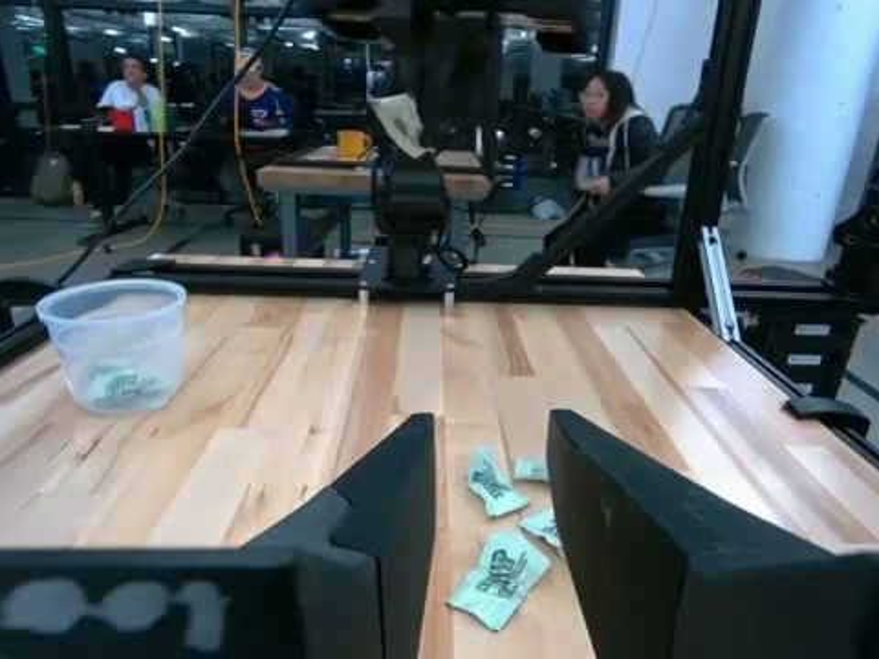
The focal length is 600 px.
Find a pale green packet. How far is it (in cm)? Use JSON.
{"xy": [495, 588], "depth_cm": 31.4}
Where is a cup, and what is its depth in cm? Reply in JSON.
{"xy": [356, 143], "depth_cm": 229.3}
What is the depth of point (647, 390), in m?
0.551
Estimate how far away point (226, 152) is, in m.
3.740
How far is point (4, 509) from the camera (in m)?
0.357
